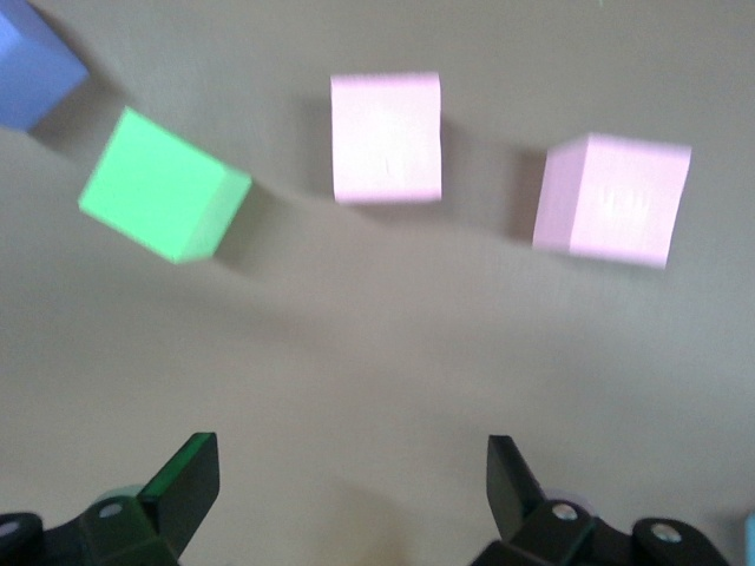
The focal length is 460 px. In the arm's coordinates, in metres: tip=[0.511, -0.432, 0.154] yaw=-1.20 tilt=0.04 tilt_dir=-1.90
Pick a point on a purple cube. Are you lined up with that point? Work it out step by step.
Purple cube: pixel (40, 70)
Spot straight below the gripper: (360, 349)
Offset right in the picture ~ -0.184 m
Offset up in the picture ~ 0.182 m
Picture right, in the arm's axes = (cos(yaw), sin(yaw)) = (cos(-1.20), sin(-1.20)) = (0.362, -0.932)
Picture up, in the arm's axes = (-sin(yaw), cos(yaw)) = (0.932, 0.362)
Move = offset right * picture right + offset up * picture up = -0.184 * (0.362, -0.932) + 0.182 * (0.932, 0.362) = (0.103, 0.237) m
New position = tip + move = (0.511, -0.432) + (0.103, 0.237) = (0.614, -0.195) m
Distance to move = sqrt(0.103**2 + 0.237**2) = 0.258 m
Lined up (within 0.02 m)? 0.258 >= 0.02, so no
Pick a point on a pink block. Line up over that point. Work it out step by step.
Pink block: pixel (386, 114)
Spot straight below the gripper: (360, 349)
Offset right in the picture ~ 0.019 m
Offset up in the picture ~ 0.145 m
Picture right, in the arm's axes = (cos(yaw), sin(yaw)) = (cos(-1.20), sin(-1.20)) = (0.362, -0.932)
Picture up, in the arm's axes = (-sin(yaw), cos(yaw)) = (0.932, 0.362)
Move = offset right * picture right + offset up * picture up = 0.019 * (0.362, -0.932) + 0.145 * (0.932, 0.362) = (0.142, 0.035) m
New position = tip + move = (0.511, -0.432) + (0.142, 0.035) = (0.653, -0.397) m
Distance to move = sqrt(0.142**2 + 0.035**2) = 0.146 m
Lined up before moving (within 0.02 m)? 0.146 >= 0.02, so no
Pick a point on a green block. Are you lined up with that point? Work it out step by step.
Green block: pixel (156, 188)
Spot straight below the gripper: (360, 349)
Offset right in the picture ~ -0.107 m
Offset up in the picture ~ 0.108 m
Picture right, in the arm's axes = (cos(yaw), sin(yaw)) = (cos(-1.20), sin(-1.20)) = (0.362, -0.932)
Picture up, in the arm's axes = (-sin(yaw), cos(yaw)) = (0.932, 0.362)
Move = offset right * picture right + offset up * picture up = -0.107 * (0.362, -0.932) + 0.108 * (0.932, 0.362) = (0.062, 0.139) m
New position = tip + move = (0.511, -0.432) + (0.062, 0.139) = (0.573, -0.293) m
Distance to move = sqrt(0.062**2 + 0.139**2) = 0.152 m
Lined up (within 0.02 m)? 0.152 >= 0.02, so no
